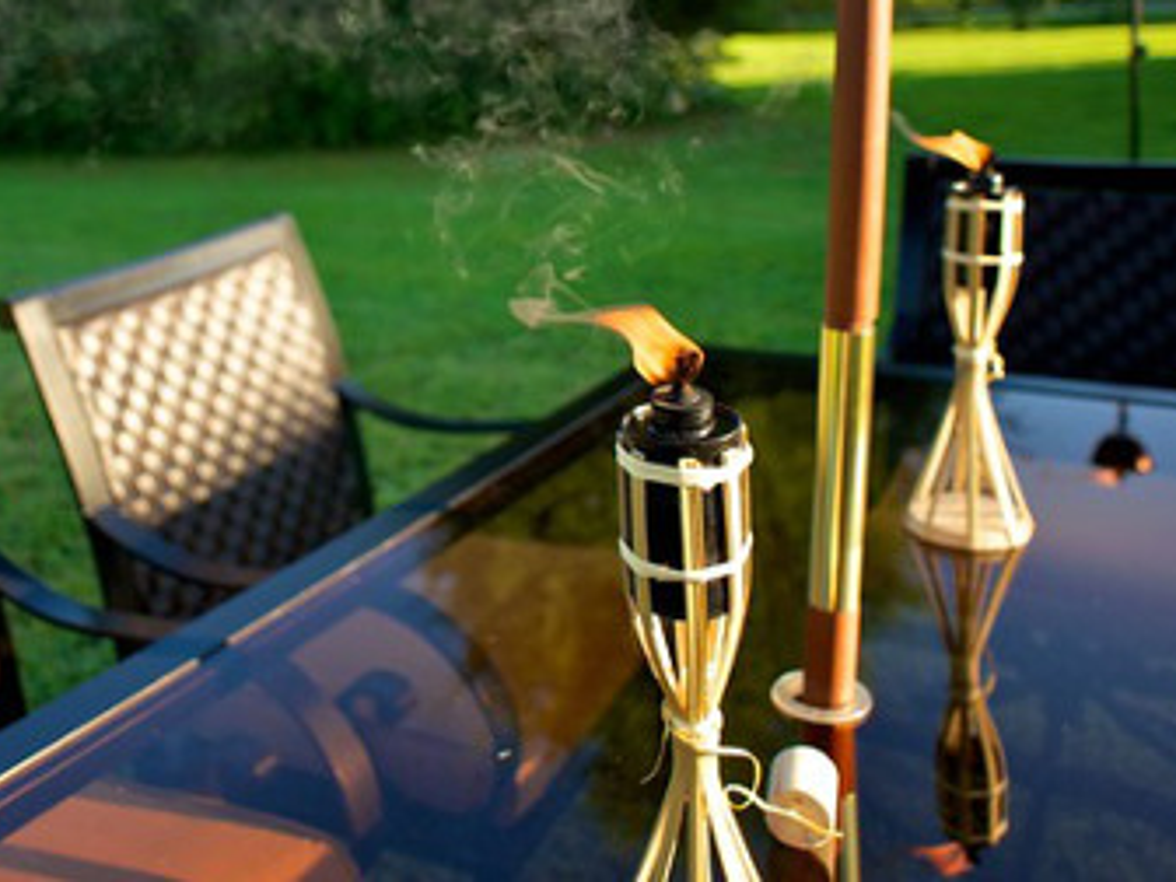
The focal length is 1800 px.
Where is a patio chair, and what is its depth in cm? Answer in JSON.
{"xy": [201, 418], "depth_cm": 247.3}
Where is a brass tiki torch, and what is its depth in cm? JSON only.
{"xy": [974, 320], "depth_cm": 179.2}
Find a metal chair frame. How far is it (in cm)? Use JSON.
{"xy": [82, 432], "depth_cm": 229.1}
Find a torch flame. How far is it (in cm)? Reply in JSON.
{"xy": [635, 330], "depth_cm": 113.2}
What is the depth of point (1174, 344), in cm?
275.7
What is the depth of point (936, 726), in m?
1.583
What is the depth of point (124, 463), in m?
2.356
